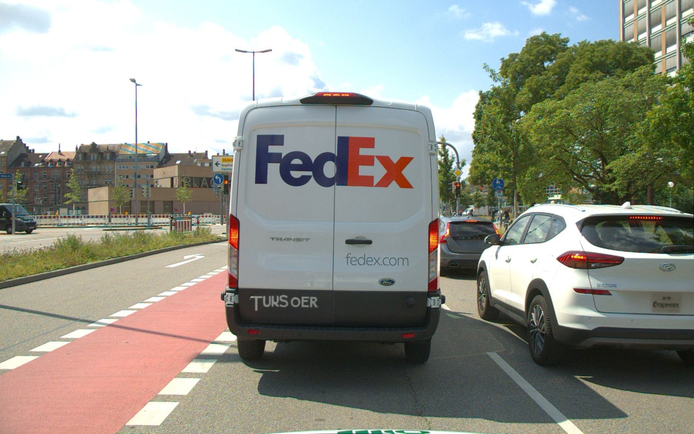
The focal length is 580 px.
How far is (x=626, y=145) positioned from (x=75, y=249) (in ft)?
83.9

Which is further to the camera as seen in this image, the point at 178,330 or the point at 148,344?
the point at 178,330

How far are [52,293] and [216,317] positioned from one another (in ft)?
13.1

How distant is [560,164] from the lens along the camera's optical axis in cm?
3392

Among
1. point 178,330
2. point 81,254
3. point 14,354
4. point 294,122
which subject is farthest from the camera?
point 81,254

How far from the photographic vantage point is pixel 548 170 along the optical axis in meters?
34.2

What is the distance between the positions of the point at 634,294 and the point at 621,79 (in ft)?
95.7

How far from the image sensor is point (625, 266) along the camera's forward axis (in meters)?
5.39

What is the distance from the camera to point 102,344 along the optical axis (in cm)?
674

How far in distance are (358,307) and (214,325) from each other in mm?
3533

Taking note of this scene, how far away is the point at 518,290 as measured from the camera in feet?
23.3

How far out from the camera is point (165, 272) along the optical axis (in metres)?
14.4

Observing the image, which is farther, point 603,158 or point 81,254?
point 603,158

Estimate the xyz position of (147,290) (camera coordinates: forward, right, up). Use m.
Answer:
(11.28, -3.97, -1.41)

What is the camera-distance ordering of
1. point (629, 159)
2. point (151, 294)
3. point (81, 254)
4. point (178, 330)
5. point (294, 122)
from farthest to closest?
point (629, 159), point (81, 254), point (151, 294), point (178, 330), point (294, 122)

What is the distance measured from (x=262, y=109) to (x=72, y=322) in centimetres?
461

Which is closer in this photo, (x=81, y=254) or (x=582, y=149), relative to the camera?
(x=81, y=254)

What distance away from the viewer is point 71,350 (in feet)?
20.9

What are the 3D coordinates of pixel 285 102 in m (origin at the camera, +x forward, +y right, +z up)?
(5.26, -0.60, 0.95)

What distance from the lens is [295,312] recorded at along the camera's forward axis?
17.0ft

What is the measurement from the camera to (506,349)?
6.80 meters

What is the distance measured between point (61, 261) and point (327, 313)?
12.0m

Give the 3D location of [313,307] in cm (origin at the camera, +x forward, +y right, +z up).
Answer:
(512, -35, -78)
